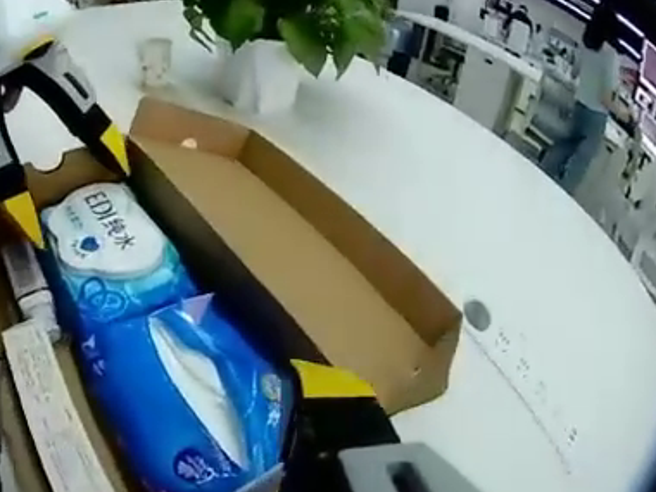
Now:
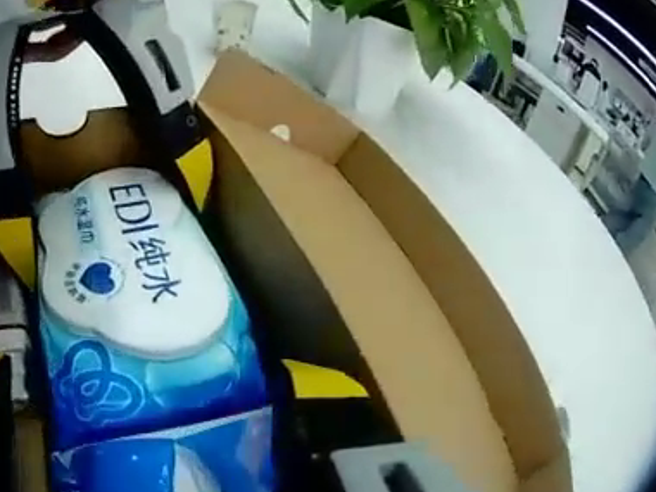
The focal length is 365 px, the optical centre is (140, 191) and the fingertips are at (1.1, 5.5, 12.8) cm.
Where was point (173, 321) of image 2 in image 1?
[134, 257]
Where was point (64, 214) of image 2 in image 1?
[61, 217]
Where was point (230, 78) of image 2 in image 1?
[147, 117]
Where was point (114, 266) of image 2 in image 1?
[97, 237]
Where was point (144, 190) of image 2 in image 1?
[105, 194]
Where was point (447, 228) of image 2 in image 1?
[325, 188]
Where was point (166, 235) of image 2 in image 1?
[123, 216]
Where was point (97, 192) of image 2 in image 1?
[77, 201]
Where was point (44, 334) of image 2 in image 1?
[65, 279]
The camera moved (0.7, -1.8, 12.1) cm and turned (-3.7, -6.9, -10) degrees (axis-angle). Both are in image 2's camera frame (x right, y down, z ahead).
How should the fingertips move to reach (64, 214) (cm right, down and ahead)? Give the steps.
Match in image 1: (61, 217)
Lens distortion: small
Corrected for the turn = (61, 217) rotated by (3.7, 6.9, 10) degrees = (105, 183)
Disparity in x = 105 − 64 = 41 px
Pixels from centre = 105 − 140 = -35 px
Depth = (focal length × move right − pixels from centre × move ahead) ÷ disparity = (365 × 0.7 − (-35) × 12.1) ÷ 41 = (255.5 − (-423.5)) ÷ 41 = 679 ÷ 41 = 16.6 cm
Right of the camera = (x − centre x) × depth ÷ focal length = (64 − 140) × 16.6 ÷ 365 = -3.5 cm
Down from the camera = (y − centre y) × depth ÷ focal length = (214 − 191) × 16.6 ÷ 365 = 1.0 cm
From the fingertips = (right, down, depth) − fingertips = (-3.5, 1.0, 16.6) − (1.1, 5.5, 12.8) = (-4.6, -4.5, 3.8) cm
Is that point where the fingertips would close? no
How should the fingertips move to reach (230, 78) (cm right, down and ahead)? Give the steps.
Match in image 1: (147, 117)
Lens distortion: too large to triangulate
Estimated depth ≈ 20.2 cm
Right of the camera ≈ 5.3 cm
Down from the camera ≈ -6.6 cm
From the fingertips = (right, down, depth) − fingertips = (5.3, -6.6, 20.2) − (1.1, 5.5, 12.8) = (4.2, -12.1, 7.4) cm
Is that point where the fingertips would close? no
